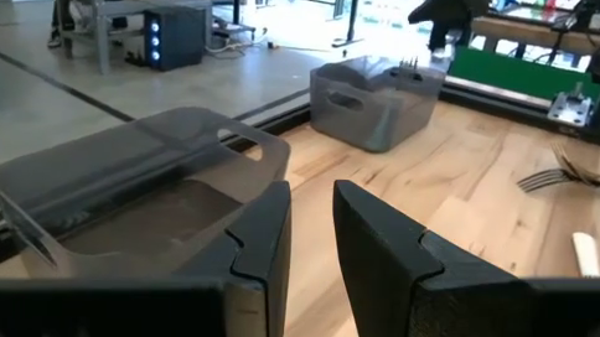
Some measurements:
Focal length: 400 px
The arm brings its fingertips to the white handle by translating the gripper 11.2 inches to the right, 7.0 inches down and 8.7 inches forward.
